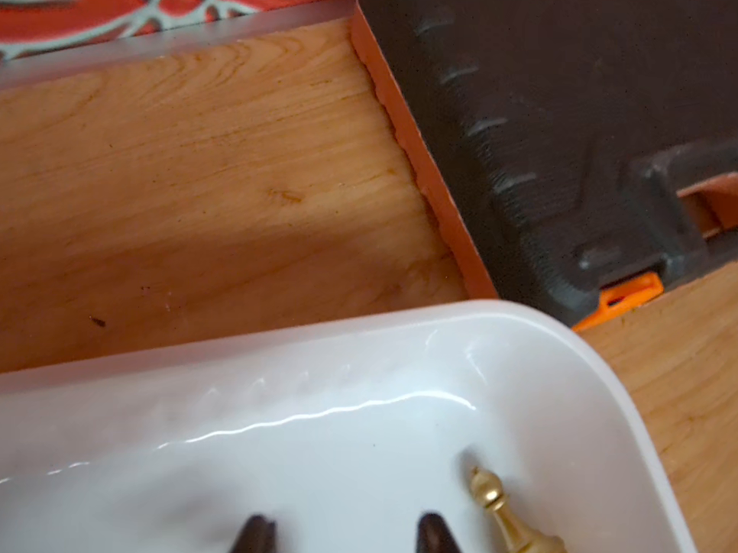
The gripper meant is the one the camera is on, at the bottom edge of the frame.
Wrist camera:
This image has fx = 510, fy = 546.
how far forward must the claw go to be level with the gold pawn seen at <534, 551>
Roughly 2 inches.
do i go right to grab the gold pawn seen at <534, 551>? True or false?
True.
